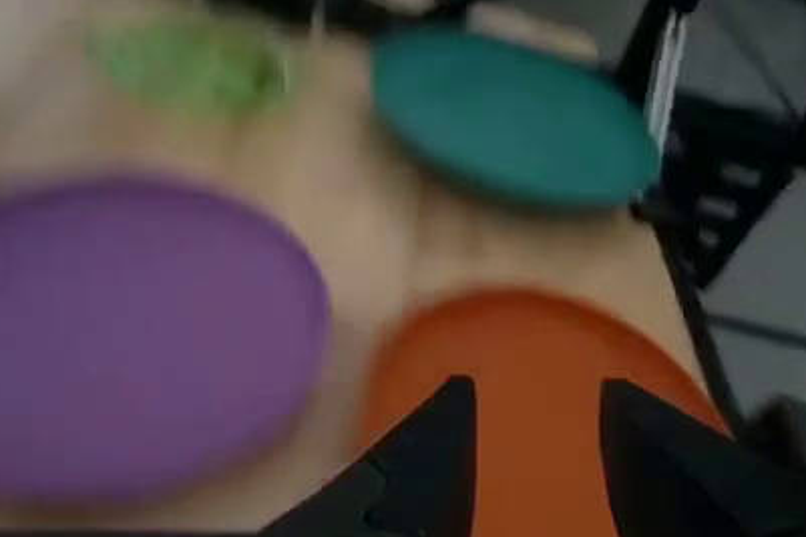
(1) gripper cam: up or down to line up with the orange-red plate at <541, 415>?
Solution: down
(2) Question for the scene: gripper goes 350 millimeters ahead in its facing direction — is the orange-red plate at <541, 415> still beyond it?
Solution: No
